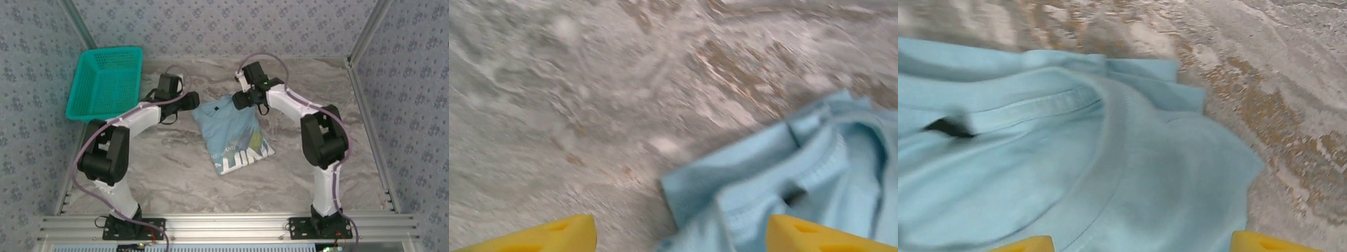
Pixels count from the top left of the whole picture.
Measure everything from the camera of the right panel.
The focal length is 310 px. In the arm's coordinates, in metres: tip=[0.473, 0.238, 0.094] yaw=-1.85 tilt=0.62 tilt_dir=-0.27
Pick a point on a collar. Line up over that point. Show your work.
Collar: pixel (1075, 103)
Where the gripper would land: (1142, 225)
Offset right in the picture ≈ -0.034 m
Offset up in the picture ≈ 0.061 m
Picture right, in the arm's axes = (cos(yaw), sin(yaw)) = (cos(-1.85), sin(-1.85)) = (-0.276, -0.961)
Picture up, in the arm's axes = (-sin(yaw), cos(yaw)) = (0.961, -0.276)
Move = offset right × picture right + offset up × picture up = -0.034 × (-0.276, -0.961) + 0.061 × (0.961, -0.276) = (0.068, 0.016) m
Goal = tip + move = (0.473, 0.238) + (0.068, 0.016) = (0.541, 0.254) m
Distance to move = √(0.068² + 0.016²) = 0.070 m
Lined up to begin with (within 0.02 m)? 0.070 ≥ 0.02, so no
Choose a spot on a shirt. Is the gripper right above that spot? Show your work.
Shirt: pixel (1145, 202)
Where the gripper would land: (1142, 225)
Offset right in the picture ≈ 0.002 m
Offset up in the picture ≈ 0.011 m
Picture right, in the arm's axes = (cos(yaw), sin(yaw)) = (cos(-1.85), sin(-1.85)) = (-0.276, -0.961)
Picture up, in the arm's axes = (-sin(yaw), cos(yaw)) = (0.961, -0.276)
Move = offset right × picture right + offset up × picture up = 0.002 × (-0.276, -0.961) + 0.011 × (0.961, -0.276) = (0.010, -0.005) m
Goal = tip + move = (0.473, 0.238) + (0.010, -0.005) = (0.483, 0.233) m
Distance to move = √(0.010² + (-0.005)²) = 0.011 m
Lined up (within 0.02 m)? 0.011 < 0.02, so yes
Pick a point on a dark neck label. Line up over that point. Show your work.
Dark neck label: pixel (948, 127)
Where the gripper would land: (1142, 225)
Offset right in the picture ≈ -0.103 m
Offset up in the picture ≈ 0.051 m
Picture right, in the arm's axes = (cos(yaw), sin(yaw)) = (cos(-1.85), sin(-1.85)) = (-0.276, -0.961)
Picture up, in the arm's axes = (-sin(yaw), cos(yaw)) = (0.961, -0.276)
Move = offset right × picture right + offset up × picture up = -0.103 × (-0.276, -0.961) + 0.051 × (0.961, -0.276) = (0.077, 0.085) m
Goal = tip + move = (0.473, 0.238) + (0.077, 0.085) = (0.550, 0.323) m
Distance to move = √(0.077² + 0.085²) = 0.115 m
Lined up to begin with (within 0.02 m)? 0.115 ≥ 0.02, so no
